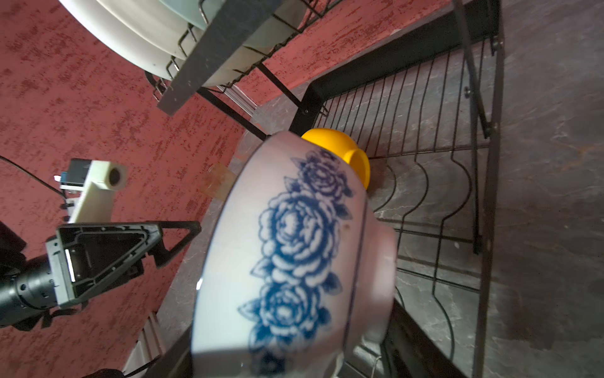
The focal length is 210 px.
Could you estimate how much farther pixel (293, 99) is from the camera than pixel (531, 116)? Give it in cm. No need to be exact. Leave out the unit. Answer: 17
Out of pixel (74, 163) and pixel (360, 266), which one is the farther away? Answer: pixel (74, 163)
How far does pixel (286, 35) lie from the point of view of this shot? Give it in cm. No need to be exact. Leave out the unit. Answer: 18
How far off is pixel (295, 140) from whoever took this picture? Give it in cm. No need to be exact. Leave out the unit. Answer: 8
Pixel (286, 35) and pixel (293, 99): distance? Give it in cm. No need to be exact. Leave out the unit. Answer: 20
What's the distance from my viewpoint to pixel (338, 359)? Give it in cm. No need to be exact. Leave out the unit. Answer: 7
